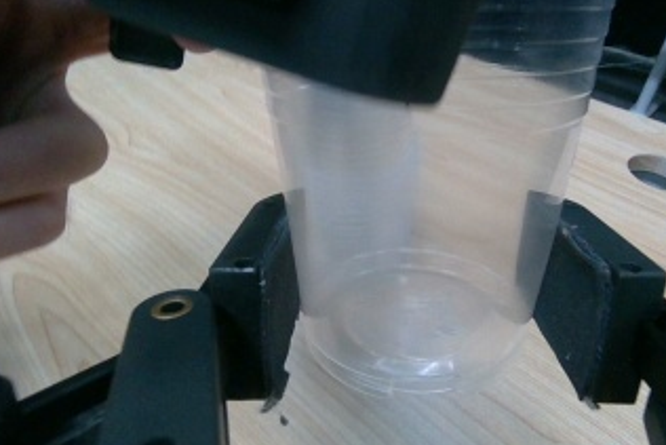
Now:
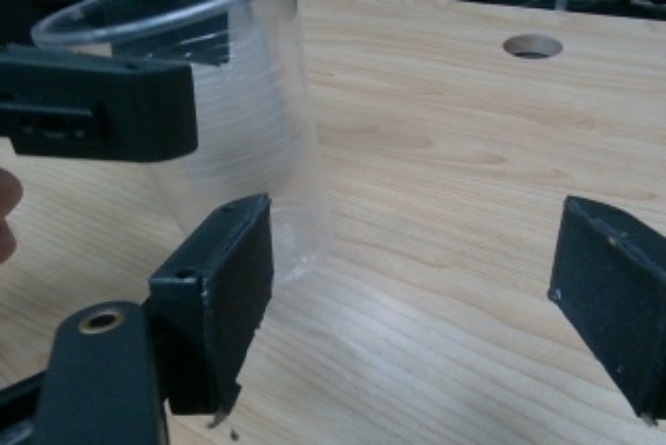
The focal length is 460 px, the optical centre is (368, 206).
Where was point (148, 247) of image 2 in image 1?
hidden
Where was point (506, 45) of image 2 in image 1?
[631, 163]
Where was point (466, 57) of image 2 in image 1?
[588, 170]
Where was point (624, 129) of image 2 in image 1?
out of view
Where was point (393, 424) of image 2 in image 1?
out of view
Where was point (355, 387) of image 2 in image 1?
out of view
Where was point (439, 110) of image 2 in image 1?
hidden
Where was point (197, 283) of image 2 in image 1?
on the gripper
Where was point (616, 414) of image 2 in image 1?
out of view
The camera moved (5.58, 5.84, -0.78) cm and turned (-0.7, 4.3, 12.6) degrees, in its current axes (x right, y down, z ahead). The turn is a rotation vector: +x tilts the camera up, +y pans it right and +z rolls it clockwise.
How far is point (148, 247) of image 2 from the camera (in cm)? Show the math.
In image 1: hidden, so can't triangulate
Depth by eye: about 25.9 cm
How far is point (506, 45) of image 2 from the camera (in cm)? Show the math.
In image 1: (631, 163)
Lens distortion: small
Without the rotation = (631, 163) rotated by (0.7, -4.3, -12.6) degrees = (572, 108)
Parallax in x = 572 - 506 = 66 px
Pixels from centre = 572 - 368 = 204 px
Depth = (focal length * move right - pixels from centre * move ahead) / parallax = (460 * 5.58 - 204 * (-0.78)) / 66 = (2566.8 - (-159.12)) / 66 = 2725.92 / 66 = 41.3 cm
